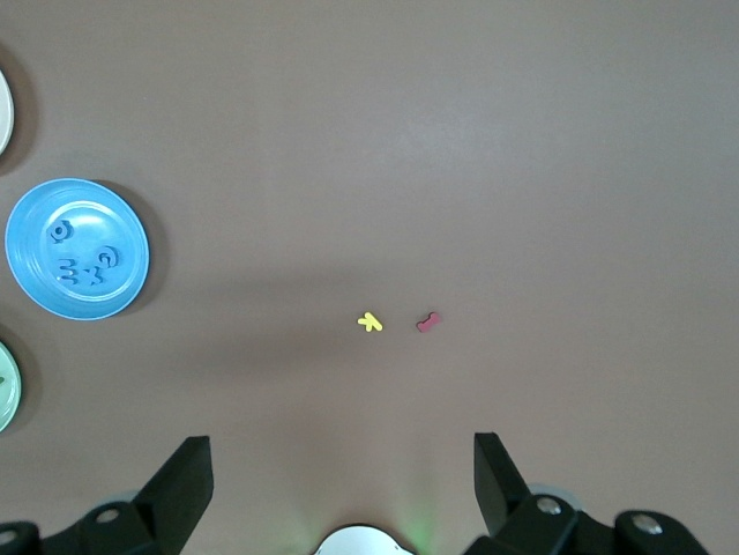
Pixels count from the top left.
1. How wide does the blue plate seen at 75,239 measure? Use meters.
0.198 m
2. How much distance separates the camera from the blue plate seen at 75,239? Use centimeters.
62.8 cm
